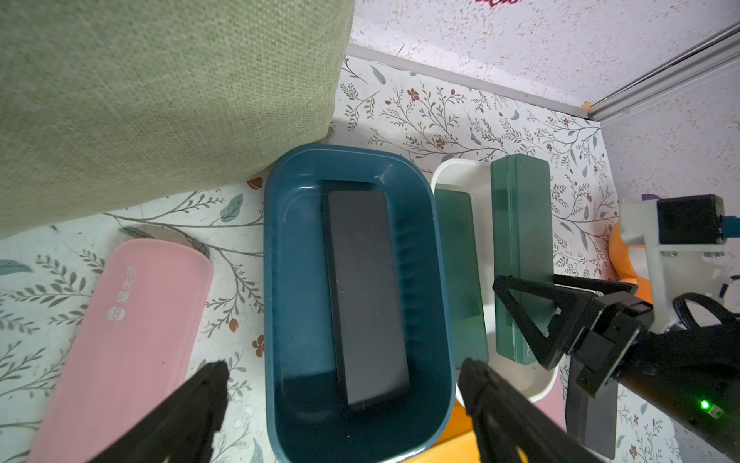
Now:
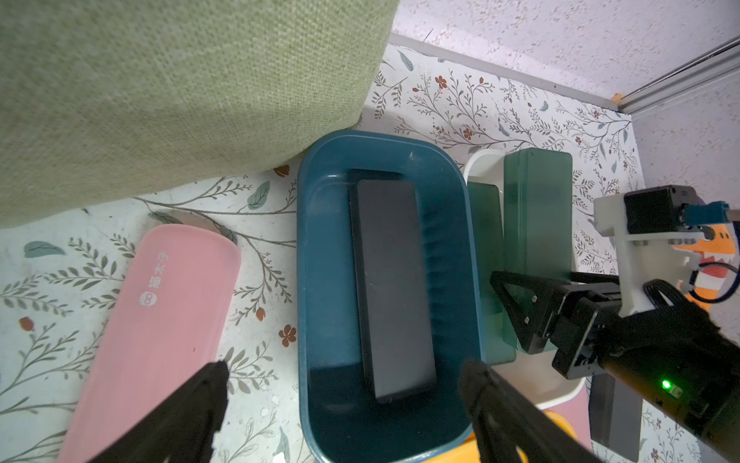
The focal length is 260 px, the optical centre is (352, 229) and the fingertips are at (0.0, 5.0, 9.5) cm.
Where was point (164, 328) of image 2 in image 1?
[133, 343]
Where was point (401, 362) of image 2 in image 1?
[375, 367]
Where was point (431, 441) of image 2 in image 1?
[400, 446]
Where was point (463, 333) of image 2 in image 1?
[435, 337]
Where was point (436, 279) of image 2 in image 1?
[409, 285]
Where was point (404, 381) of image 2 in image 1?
[377, 386]
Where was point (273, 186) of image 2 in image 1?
[246, 199]
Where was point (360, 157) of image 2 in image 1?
[332, 169]
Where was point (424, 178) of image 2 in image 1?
[395, 188]
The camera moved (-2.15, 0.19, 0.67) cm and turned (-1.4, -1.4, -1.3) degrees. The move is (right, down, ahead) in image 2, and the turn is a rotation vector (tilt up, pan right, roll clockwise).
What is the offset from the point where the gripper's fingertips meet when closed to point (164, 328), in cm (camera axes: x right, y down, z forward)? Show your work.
Match in image 1: (133, 343)
Lens distortion: small
With the camera's turn undone = (133, 343) rotated by (1.4, 1.4, 1.3) degrees = (143, 329)
Shift in x = 143 − 164 = -21 px
Pixels from centre = 143 − 352 = -209 px
Depth = (focal length × move right − pixels from centre × move ahead) / shift = (260 × (-2.15) − (-209) × 0.67) / (-21) = (-559 − (-140.03)) / (-21) = -418.97 / (-21) = 20.0 cm
Right of the camera ≈ -14.5 cm
Down from the camera ≈ 7.2 cm
Offset = (right, down, depth) − fingertips = (-14.5, 7.2, 20.0) − (0.0, 5.0, 9.5) = (-14.5, 2.2, 10.5) cm
Between the fingers? no
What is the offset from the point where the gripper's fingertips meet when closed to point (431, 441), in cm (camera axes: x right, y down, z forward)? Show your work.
Match in image 1: (400, 446)
Lens distortion: small
With the camera's turn undone = (400, 446) rotated by (1.4, 1.4, 1.3) degrees = (401, 437)
Shift in x = 401 − 431 = -30 px
Pixels from centre = 401 − 352 = 49 px
Depth = (focal length × move right − pixels from centre × move ahead) / shift = (260 × (-2.15) − 49 × 0.67) / (-30) = (-559 − 32.83) / (-30) = -591.83 / (-30) = 19.7 cm
Right of the camera ≈ 6.1 cm
Down from the camera ≈ 15.2 cm
Offset = (right, down, depth) − fingertips = (6.1, 15.2, 19.7) − (0.0, 5.0, 9.5) = (6.1, 10.2, 10.2) cm
Between the fingers? no
